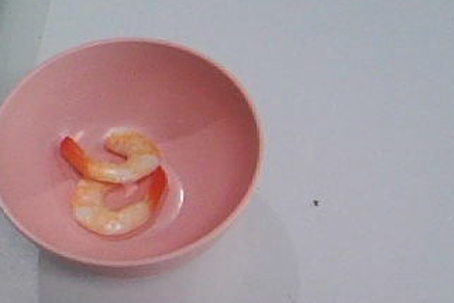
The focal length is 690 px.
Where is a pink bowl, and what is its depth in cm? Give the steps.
Pixel: (155, 88)
Edge pixels: (87, 263), (161, 41)
Size in pixels = √((161 - 87)² + (263 - 41)²) = 234 px
Actual size ≈ 12.4 cm
Depth = focal length · actual size / size in pixels = 690 · 12.4 / 234 = 36.6 cm
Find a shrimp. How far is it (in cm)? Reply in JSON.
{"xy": [130, 144], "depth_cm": 38.4}
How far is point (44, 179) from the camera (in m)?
0.370
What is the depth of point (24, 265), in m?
0.369
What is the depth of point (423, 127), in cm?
41.7
